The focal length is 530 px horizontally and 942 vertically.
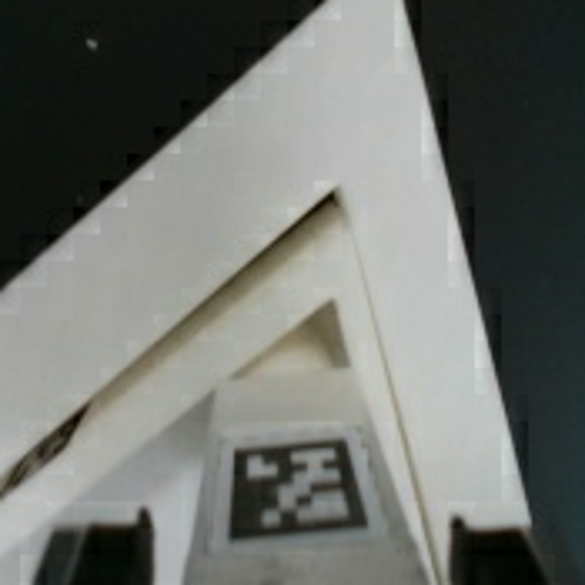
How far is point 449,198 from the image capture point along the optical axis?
0.110 meters

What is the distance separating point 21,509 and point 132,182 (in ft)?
0.157

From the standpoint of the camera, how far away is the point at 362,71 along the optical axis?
0.107 metres

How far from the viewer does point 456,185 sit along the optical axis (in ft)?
0.456

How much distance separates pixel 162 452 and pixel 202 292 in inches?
1.67

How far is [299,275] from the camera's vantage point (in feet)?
0.362

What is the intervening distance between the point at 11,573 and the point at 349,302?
10.3 cm

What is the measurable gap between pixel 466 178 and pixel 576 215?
2.9cm

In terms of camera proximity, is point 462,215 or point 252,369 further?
point 462,215

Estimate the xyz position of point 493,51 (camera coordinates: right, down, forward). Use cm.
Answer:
(5.0, -3.4, 13.6)

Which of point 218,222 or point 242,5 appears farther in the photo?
point 242,5

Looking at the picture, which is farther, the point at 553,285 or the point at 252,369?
the point at 553,285

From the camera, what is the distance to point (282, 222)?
4.30 inches

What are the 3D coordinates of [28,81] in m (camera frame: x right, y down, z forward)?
(-0.067, -0.030, 0.131)

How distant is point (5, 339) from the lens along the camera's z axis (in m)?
0.110

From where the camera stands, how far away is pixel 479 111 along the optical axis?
5.40 inches

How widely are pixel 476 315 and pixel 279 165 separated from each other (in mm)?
45

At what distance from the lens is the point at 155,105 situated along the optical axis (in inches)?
5.25

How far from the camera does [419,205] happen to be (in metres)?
0.110

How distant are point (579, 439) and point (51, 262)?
0.137 metres

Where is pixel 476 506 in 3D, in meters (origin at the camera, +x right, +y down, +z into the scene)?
(0.040, 0.026, 0.117)
